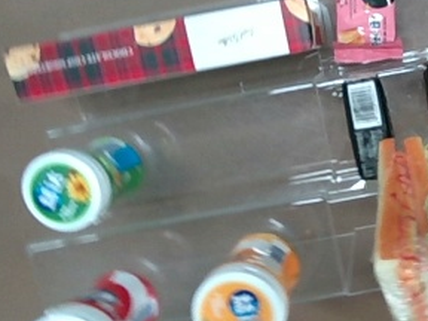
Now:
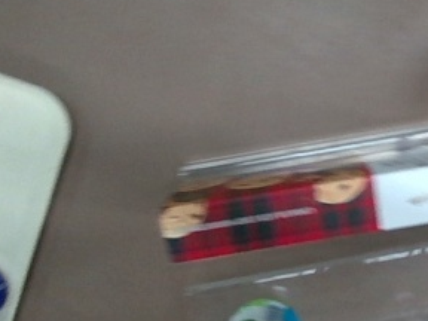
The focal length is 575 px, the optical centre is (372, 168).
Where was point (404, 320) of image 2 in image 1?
[278, 181]
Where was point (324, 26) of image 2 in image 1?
out of view
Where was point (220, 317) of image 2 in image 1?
hidden
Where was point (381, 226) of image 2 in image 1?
[196, 66]
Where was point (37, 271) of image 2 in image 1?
out of view
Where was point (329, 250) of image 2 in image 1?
[203, 114]
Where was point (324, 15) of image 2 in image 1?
out of view
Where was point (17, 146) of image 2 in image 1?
out of view
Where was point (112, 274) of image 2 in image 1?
[19, 135]
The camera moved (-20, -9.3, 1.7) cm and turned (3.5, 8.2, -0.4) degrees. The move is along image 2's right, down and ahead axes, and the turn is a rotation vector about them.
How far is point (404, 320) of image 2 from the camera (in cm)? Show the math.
Same point in image 1: (278, 181)
Lens distortion: small
With the camera's turn undone = (278, 181) rotated by (-3.5, -8.2, 0.4) degrees = (190, 216)
Parallax in x = 190 - 404 = -214 px
Pixels from centre = 190 - 372 = -182 px
Depth = (focal length * move right - pixels from centre * move ahead) / parallax = (575 * (-20) - (-182) * 1.7) / (-214) = (-11500 - (-309.4)) / (-214) = -11190.6 / (-214) = 52.3 cm
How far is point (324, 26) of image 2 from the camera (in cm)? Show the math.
Same point in image 1: out of view, so can't triangulate
Depth: about 48.2 cm
